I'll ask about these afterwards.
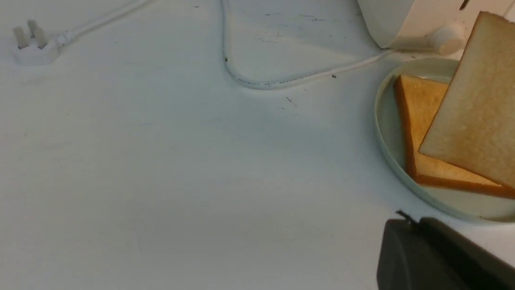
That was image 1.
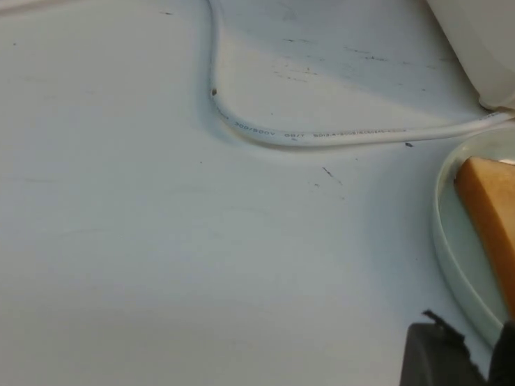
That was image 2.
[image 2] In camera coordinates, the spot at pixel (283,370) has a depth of 236 mm.
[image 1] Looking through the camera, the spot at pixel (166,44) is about 433 mm away.
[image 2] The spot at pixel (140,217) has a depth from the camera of 272 mm.
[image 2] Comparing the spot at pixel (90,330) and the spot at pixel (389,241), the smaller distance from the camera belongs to the spot at pixel (90,330).
